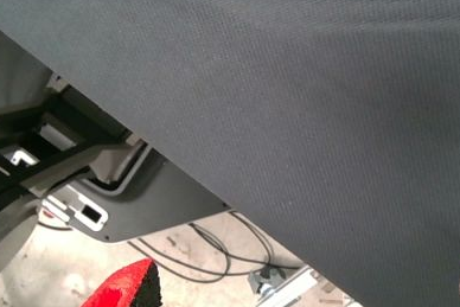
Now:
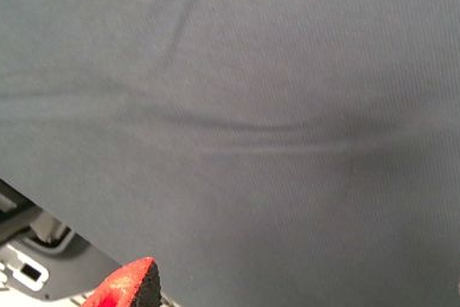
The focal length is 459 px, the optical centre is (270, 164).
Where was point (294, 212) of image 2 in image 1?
[434, 116]
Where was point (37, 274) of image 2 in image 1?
[97, 215]
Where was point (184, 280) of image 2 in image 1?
[280, 204]
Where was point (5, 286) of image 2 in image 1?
[67, 226]
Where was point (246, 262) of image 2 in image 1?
[361, 183]
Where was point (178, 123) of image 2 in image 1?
out of view
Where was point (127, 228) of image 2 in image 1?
[211, 137]
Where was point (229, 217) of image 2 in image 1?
[344, 122]
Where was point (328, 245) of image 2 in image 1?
out of view
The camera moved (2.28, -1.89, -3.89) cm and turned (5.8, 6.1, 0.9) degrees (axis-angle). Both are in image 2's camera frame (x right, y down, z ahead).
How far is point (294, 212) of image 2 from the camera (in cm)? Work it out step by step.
Match in image 1: (434, 116)
Lens distortion: small
Corrected for the turn = (434, 116) rotated by (-5.8, -6.1, -0.9) degrees = (380, 161)
Shift in x = 380 - 294 = 86 px
Pixels from centre = 380 - 270 = 110 px
Depth = (focal length · move right - pixels from centre · move ahead) / shift = (459 · 2.28 - 110 · (-3.89)) / 86 = (1046.52 - (-427.9)) / 86 = 1474.42 / 86 = 17.1 cm
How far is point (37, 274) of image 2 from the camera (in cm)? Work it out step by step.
Match in image 1: (97, 215)
Lens distortion: small
Corrected for the turn = (97, 215) rotated by (-5.8, -6.1, -0.9) degrees = (36, 270)
Shift in y = 270 - 274 = -4 px, too small to triangulate
Depth ≈ 87.7 cm
